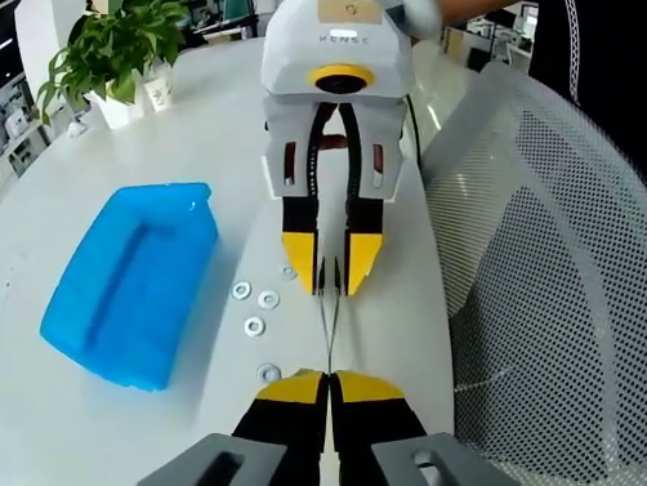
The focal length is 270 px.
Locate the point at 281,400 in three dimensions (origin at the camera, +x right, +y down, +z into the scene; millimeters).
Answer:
(-14, 53, 81)

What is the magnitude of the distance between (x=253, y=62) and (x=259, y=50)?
24.1 cm

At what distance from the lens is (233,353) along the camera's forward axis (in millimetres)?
171

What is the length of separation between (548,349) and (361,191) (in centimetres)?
16.2

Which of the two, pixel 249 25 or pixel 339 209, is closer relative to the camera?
pixel 339 209

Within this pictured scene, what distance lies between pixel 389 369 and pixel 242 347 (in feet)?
0.33

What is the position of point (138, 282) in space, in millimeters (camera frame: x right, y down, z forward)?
(-168, 35, 204)

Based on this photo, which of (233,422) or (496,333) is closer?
(233,422)

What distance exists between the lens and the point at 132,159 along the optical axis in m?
0.36

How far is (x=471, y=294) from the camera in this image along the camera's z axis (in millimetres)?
211

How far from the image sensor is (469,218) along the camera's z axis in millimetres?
246

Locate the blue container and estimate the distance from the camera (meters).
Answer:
(135, 279), 0.207 meters

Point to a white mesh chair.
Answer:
(554, 262)

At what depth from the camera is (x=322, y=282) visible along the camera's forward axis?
20.5 centimetres

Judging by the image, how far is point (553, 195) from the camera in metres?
0.16

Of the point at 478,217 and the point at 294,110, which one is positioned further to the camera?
the point at 478,217

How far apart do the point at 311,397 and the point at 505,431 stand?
14.8 cm

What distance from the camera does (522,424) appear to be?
0.357ft

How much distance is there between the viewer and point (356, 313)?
19.0 cm
